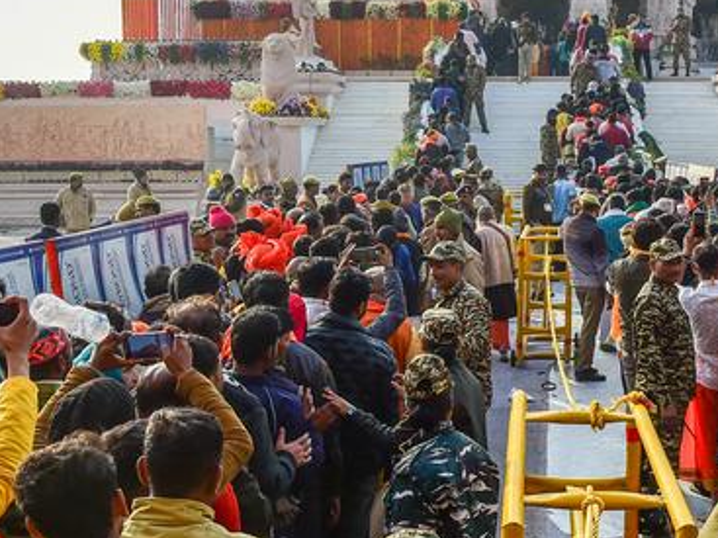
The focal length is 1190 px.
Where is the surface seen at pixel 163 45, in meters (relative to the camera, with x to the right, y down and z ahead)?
(-5.58, -6.47, 35.23)

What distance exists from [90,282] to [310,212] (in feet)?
6.49

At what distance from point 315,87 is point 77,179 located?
12.9 m

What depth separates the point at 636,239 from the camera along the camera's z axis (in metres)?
8.52

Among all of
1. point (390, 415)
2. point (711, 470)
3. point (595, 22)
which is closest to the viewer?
point (390, 415)

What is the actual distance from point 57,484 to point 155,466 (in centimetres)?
49

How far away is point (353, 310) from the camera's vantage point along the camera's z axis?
5705 millimetres

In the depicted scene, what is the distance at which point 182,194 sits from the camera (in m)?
31.0

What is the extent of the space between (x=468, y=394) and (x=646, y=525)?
2178 mm

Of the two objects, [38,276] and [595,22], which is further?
[595,22]

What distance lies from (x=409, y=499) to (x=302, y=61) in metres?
25.8

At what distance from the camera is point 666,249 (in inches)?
274

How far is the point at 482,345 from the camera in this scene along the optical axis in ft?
23.4

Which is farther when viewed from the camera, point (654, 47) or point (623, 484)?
point (654, 47)

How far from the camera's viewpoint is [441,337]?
16.1ft

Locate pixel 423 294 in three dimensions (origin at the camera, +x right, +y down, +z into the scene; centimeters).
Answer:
(54, 21, 986)

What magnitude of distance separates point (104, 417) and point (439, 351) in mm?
1427

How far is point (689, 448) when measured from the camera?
7136mm

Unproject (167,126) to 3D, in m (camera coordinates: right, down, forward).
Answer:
(-4.90, -3.74, 31.79)

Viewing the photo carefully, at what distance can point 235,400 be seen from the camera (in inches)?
177

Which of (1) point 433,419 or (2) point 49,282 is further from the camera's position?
(2) point 49,282

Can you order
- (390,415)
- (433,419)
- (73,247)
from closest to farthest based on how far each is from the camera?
(433,419) → (390,415) → (73,247)

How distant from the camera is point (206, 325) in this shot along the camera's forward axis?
5.09 meters
